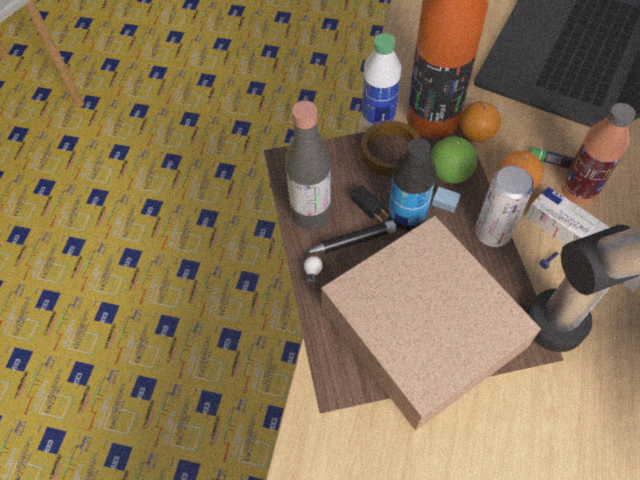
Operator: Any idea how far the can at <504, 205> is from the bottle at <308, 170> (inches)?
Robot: approximately 10.3 in
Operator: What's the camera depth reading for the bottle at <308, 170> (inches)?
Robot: approximately 33.2 in
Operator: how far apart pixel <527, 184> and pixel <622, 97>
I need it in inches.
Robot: approximately 13.9 in
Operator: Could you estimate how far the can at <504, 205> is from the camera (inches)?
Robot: approximately 33.5 in
